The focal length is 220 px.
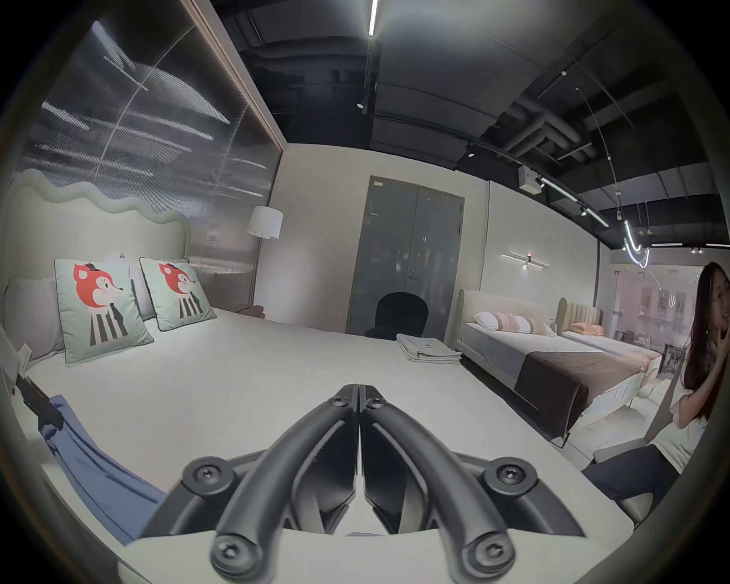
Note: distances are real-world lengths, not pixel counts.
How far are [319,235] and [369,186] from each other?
98.4 centimetres

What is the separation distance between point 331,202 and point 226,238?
146.6 centimetres

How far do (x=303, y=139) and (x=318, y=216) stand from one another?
136.7cm

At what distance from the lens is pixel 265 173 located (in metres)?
2.419

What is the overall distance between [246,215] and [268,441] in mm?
2578

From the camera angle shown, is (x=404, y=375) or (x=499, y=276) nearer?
(x=404, y=375)

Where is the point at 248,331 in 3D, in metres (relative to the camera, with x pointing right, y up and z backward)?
(-0.617, -0.200, -1.024)

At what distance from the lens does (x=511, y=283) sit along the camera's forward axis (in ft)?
9.712

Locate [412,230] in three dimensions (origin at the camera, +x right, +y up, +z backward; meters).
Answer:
(0.654, 0.871, -2.876)

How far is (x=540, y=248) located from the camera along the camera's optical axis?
9.629 ft

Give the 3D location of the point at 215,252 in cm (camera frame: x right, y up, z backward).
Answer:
(-148.2, 40.3, -178.8)

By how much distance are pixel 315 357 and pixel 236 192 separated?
209.0cm

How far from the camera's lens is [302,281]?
2.842m

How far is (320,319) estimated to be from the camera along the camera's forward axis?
2.897 m

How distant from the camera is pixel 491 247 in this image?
114.85 inches

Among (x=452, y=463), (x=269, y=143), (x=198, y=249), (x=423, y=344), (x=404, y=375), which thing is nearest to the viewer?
(x=452, y=463)

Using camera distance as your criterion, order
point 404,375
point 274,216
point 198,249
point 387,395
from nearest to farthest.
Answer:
1. point 387,395
2. point 404,375
3. point 198,249
4. point 274,216

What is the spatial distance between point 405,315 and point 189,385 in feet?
5.859

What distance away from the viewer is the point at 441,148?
2.379 metres

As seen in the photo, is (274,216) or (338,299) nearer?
(274,216)

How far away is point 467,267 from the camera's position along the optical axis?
294.5cm

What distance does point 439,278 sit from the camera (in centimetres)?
295.5

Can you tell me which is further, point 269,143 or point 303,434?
point 269,143
